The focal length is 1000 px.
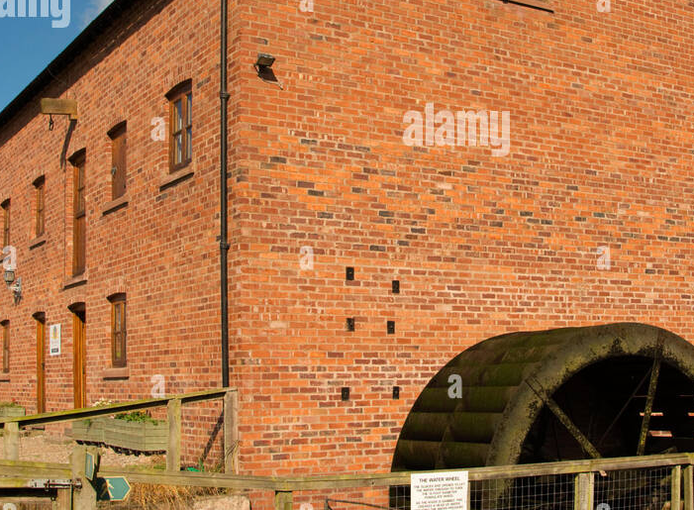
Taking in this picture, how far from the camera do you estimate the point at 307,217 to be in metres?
11.2

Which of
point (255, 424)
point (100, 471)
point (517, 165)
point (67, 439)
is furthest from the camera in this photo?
point (67, 439)

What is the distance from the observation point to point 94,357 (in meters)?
15.5

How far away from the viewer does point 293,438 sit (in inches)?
424

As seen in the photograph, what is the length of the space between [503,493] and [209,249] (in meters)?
4.34

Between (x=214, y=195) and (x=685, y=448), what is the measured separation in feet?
22.2

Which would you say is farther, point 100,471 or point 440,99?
point 440,99

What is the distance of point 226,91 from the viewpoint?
1119 cm

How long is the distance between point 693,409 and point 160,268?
6827mm

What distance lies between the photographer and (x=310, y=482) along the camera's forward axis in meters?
6.31

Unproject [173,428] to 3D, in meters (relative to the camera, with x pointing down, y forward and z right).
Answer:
(1.70, 10.31, -1.70)

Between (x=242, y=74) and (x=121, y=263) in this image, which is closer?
(x=242, y=74)

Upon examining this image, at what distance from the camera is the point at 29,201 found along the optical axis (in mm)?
19753

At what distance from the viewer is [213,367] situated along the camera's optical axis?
11270mm

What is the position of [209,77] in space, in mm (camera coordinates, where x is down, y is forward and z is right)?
(-2066, 11728, -1594)

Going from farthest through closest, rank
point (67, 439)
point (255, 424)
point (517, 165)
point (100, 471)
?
point (67, 439) → point (517, 165) → point (255, 424) → point (100, 471)

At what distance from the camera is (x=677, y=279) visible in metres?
13.9

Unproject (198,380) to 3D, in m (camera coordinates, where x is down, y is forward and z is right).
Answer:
(1.40, 11.66, -1.65)

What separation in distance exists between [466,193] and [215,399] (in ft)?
12.6

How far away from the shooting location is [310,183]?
36.8 feet

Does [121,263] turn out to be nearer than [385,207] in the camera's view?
No

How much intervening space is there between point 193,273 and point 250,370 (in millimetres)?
1730

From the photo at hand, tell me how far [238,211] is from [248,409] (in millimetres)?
2070
